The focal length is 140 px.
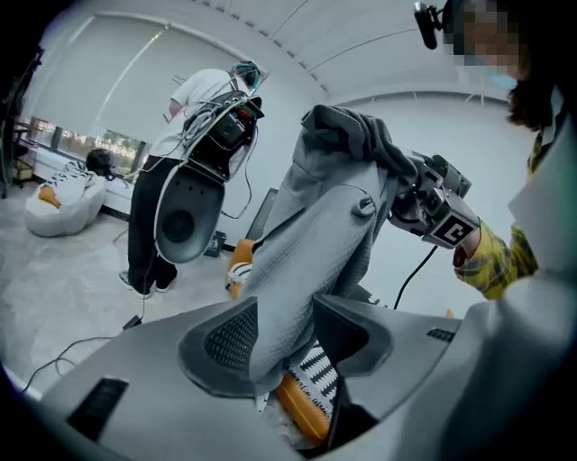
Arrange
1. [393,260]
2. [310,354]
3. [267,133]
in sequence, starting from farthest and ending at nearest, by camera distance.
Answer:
[267,133], [393,260], [310,354]

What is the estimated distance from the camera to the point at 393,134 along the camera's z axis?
3.028 feet

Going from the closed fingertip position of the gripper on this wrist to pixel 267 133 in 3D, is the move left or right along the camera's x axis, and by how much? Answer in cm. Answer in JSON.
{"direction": "left", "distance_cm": 24.7}

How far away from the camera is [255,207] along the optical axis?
5.554ft

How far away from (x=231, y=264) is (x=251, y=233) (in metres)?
0.528

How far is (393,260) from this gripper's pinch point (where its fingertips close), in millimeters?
955

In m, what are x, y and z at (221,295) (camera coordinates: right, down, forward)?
(-0.541, 0.526, 1.010)

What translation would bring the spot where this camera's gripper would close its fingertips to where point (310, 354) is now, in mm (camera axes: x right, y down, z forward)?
(97, 473, 356)

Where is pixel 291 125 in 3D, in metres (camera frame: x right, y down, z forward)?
(0.074, -1.476, 1.575)

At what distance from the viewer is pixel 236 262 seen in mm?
994

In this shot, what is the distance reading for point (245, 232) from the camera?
5.750ft

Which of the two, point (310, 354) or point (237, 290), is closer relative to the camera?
point (310, 354)

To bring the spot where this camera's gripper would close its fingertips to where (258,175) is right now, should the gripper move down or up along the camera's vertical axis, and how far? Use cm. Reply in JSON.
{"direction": "up", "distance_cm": 77.4}

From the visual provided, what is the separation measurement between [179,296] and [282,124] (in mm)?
2162

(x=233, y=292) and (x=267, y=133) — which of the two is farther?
(x=267, y=133)

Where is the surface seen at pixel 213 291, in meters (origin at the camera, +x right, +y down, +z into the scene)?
(-0.613, 0.492, 1.008)

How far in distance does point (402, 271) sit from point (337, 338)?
0.939 metres

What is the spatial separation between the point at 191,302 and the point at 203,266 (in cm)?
49.7

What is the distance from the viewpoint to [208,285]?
3.391ft

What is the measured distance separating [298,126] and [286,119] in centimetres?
21.1

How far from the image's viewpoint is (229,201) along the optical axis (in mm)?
1562

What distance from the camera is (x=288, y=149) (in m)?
1.651

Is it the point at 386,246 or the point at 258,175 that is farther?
the point at 258,175

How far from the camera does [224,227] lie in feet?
5.396

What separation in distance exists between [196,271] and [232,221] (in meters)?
0.754

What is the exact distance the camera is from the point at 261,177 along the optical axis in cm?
161.7

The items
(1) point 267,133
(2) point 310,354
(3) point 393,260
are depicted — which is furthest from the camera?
(1) point 267,133
